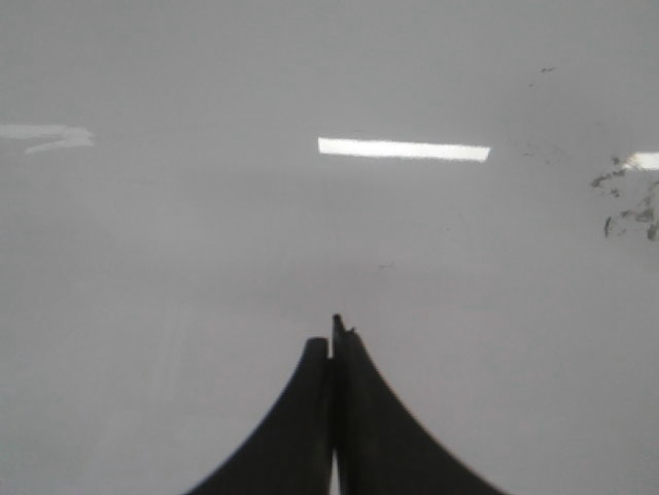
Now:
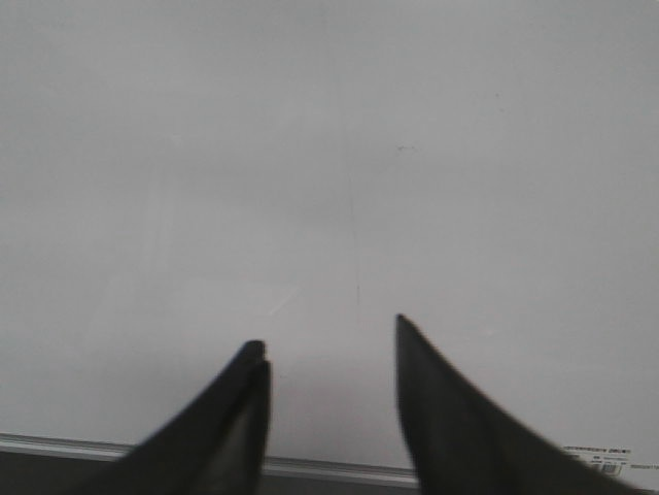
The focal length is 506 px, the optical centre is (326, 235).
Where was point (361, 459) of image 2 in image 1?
out of view
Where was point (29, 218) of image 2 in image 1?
[92, 325]
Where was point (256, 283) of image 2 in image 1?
[269, 380]
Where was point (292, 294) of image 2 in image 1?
hidden
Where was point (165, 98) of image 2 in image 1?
[210, 233]
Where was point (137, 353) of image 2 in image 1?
[161, 448]
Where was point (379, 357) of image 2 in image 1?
hidden
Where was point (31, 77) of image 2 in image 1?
[115, 219]
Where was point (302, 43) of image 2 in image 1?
[310, 196]
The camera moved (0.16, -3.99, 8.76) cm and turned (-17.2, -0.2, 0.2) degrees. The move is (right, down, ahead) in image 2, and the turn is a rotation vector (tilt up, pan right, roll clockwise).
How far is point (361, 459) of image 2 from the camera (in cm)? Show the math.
Match in image 1: out of view, so can't triangulate
Depth by eye ≈ 38.9 cm
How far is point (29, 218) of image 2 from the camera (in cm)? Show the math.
Match in image 1: (92, 325)
Lens distortion: small
With the camera's turn undone = (92, 325) rotated by (17.2, 0.2, -0.2) degrees = (96, 173)
Disparity in x = 96 - 29 = 67 px
Pixels from centre = 96 - 326 = -230 px
Depth = (focal length · move right - pixels from centre · move ahead) / disparity = (506 · 0.16 - (-230) · 8.76) / 67 = (80.96 - (-2014.8)) / 67 = 2095.76 / 67 = 31.3 cm
